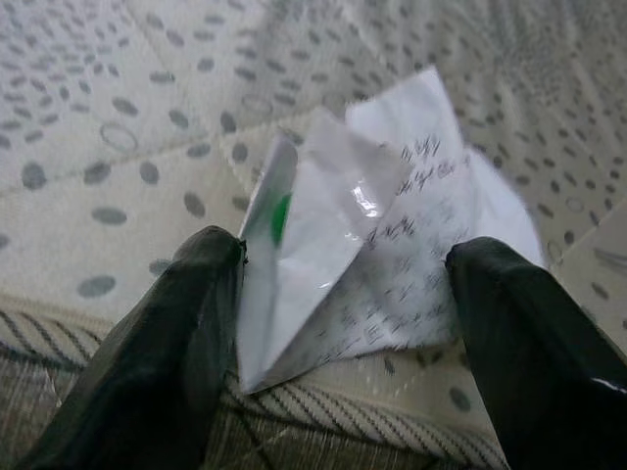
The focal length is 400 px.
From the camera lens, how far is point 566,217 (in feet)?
0.58

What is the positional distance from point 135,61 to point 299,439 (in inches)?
4.92

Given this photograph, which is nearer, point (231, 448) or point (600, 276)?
point (231, 448)

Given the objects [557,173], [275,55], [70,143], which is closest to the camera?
[70,143]

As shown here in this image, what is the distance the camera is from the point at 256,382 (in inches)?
3.48

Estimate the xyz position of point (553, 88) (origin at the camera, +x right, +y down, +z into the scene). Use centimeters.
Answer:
(14.5, -8.8, 24.0)

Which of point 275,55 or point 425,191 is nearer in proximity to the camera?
point 425,191

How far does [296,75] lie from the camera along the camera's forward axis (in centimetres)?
15.7

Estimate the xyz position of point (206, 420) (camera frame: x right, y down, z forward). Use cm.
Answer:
(-2.0, 3.5, 7.4)

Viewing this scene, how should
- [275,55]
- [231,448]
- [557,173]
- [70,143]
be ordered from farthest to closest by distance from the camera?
1. [557,173]
2. [275,55]
3. [70,143]
4. [231,448]

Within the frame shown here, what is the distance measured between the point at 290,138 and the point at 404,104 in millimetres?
40

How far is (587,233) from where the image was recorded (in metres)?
0.18

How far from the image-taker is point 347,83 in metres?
0.17

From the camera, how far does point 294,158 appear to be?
116 millimetres

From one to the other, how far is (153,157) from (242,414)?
0.248ft

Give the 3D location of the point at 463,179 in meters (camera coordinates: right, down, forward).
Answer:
(0.041, -0.015, 0.107)

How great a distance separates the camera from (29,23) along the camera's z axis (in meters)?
0.13

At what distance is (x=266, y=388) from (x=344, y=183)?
0.166 ft

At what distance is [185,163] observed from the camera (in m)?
0.12

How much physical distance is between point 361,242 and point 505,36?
0.748 feet

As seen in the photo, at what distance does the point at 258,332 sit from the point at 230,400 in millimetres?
16

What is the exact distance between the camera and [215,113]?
0.13 m

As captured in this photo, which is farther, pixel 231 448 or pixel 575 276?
pixel 575 276
